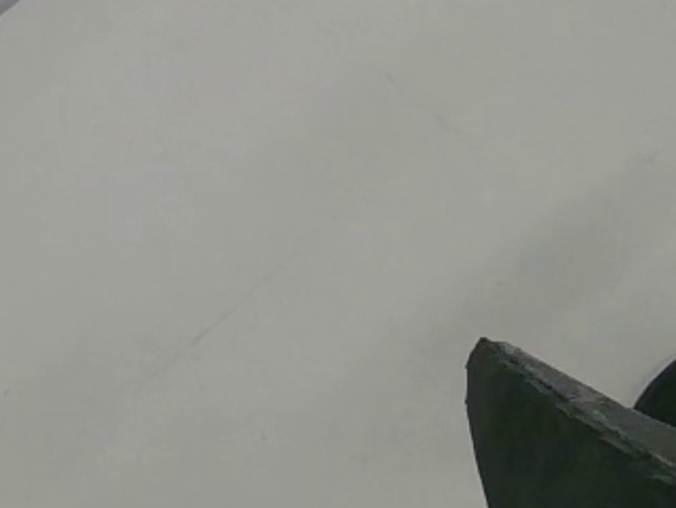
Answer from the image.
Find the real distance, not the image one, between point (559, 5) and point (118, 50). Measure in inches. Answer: 9.1
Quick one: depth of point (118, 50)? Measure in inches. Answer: 19.9
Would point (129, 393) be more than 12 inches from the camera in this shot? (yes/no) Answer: Yes.
